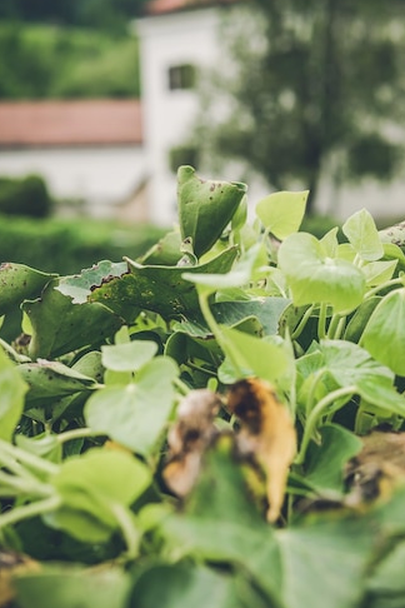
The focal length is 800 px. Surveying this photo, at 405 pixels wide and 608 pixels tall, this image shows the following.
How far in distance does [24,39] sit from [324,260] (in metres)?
43.4

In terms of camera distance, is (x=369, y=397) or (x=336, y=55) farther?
(x=336, y=55)

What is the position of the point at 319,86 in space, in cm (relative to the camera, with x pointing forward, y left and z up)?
(1402, -205, 380)

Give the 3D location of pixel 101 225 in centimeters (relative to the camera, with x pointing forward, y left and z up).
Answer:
(1551, 195, 151)

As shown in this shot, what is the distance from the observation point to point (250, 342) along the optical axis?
1.30 feet

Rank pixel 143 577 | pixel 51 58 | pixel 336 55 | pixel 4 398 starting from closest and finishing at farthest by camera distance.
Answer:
pixel 143 577, pixel 4 398, pixel 336 55, pixel 51 58

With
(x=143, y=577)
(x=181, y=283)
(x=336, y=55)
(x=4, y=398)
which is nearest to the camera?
(x=143, y=577)

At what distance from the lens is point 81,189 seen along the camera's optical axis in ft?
85.1

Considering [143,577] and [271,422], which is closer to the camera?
[143,577]

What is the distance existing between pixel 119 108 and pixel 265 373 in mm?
28574

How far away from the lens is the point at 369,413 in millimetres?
497

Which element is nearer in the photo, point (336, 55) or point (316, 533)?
point (316, 533)

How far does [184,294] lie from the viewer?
0.53 meters

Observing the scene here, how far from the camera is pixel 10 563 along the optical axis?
13.7 inches

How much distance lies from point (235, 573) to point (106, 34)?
161ft

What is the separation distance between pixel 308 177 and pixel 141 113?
14975mm

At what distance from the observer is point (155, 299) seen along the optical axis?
1.81 feet

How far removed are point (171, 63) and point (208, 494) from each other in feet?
65.5

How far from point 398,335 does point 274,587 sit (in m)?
0.20

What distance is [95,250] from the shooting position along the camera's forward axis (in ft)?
34.2

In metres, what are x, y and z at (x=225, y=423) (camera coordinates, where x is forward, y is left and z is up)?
(0.44, -0.01, -0.07)

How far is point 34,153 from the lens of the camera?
26.2m

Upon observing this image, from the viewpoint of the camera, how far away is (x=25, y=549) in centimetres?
41
